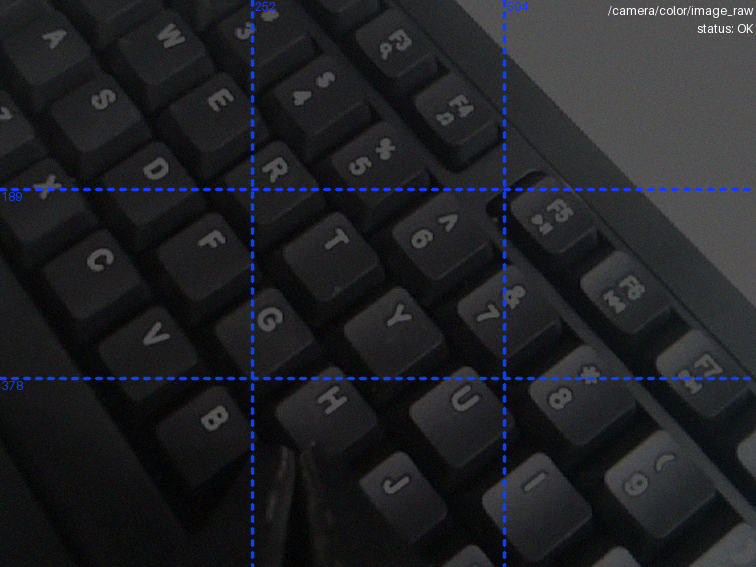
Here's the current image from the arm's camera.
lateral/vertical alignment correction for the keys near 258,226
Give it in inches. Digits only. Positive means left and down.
0.3, -1.7
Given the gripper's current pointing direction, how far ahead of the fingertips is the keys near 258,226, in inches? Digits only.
1.5
